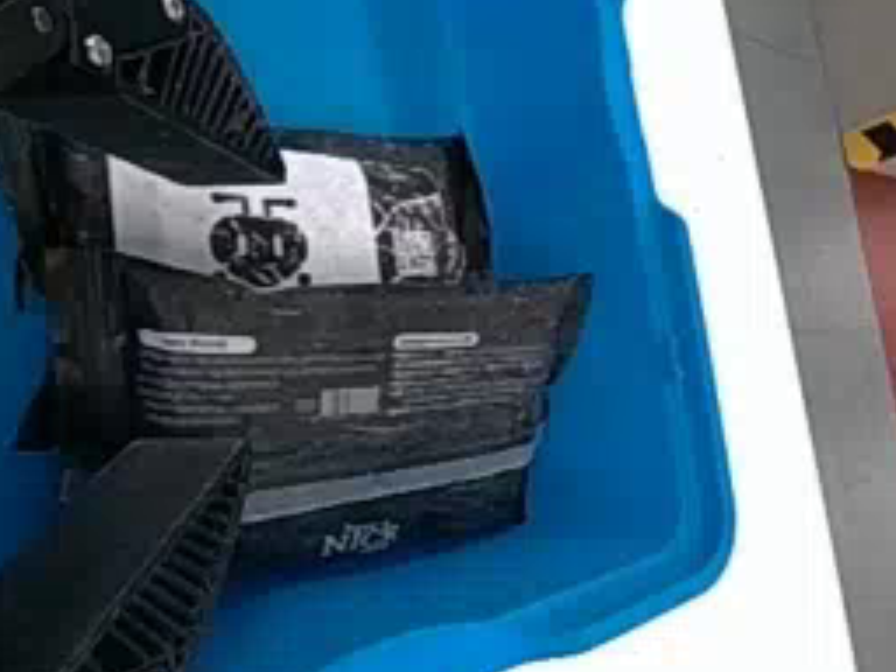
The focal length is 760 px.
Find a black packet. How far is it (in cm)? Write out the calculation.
Location: (379, 383)
Edge pixels: (134, 410), (540, 423)
Apparent size = √((540 − 134)² + (423 − 410)²) = 406 px
Physical size ≈ 11.0 cm
Depth = focal length × physical size / apparent size = 760 × 11.0 / 406 = 20.6 cm
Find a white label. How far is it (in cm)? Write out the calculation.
Location: (295, 225)
Edge pixels: (115, 227), (370, 216)
Apparent size = √((370 − 115)² + (227 − 216)²) = 255 px
Physical size ≈ 6.5 cm
Depth = focal length × physical size / apparent size = 760 × 6.5 / 255 = 19.4 cm
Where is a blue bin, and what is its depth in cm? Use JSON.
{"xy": [404, 33], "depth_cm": 28.4}
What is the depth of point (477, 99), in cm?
28.7
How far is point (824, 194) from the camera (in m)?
2.101
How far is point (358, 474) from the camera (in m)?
0.197
